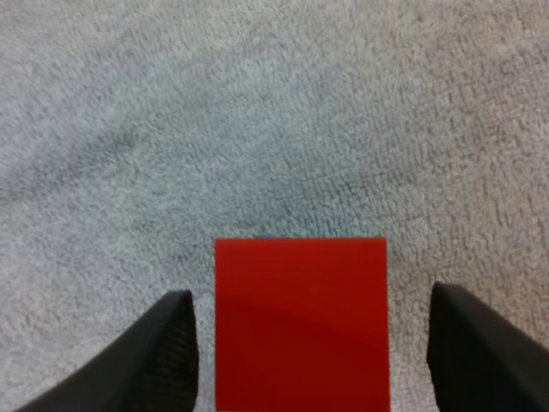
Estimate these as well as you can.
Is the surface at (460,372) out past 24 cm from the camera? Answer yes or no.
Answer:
No
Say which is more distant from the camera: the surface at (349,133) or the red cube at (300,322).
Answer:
surface at (349,133)
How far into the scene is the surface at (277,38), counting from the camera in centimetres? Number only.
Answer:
20.2
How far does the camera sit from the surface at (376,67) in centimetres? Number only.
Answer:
19.9
